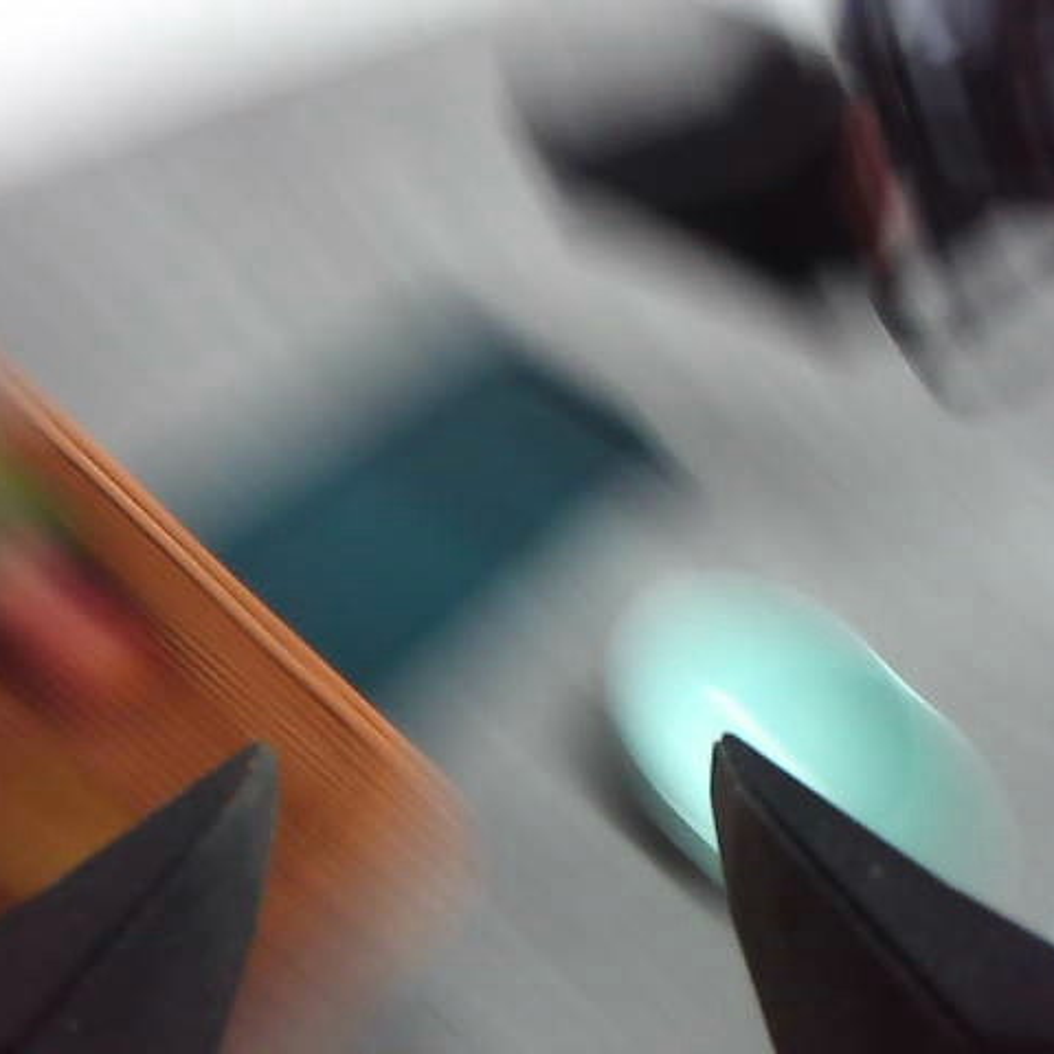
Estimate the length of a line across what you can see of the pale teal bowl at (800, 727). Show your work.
Physical size: about 16.8 cm
Edge pixels: (611, 727), (967, 739)
Size in pixels = sqrt((967 - 611)^2 + (739 - 727)^2) = 356 px
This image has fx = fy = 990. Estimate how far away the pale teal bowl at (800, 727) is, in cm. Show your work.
Depth = focal length * physical size / size in pixels = 990 * 16.8 / 356 = 46.7 cm
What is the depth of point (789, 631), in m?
0.506
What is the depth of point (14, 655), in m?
0.426
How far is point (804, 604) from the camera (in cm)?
52.3
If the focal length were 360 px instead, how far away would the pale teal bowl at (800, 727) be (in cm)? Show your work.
Depth = focal length * physical size / size in pixels = 360 * 16.8 / 356 = 17.0 cm
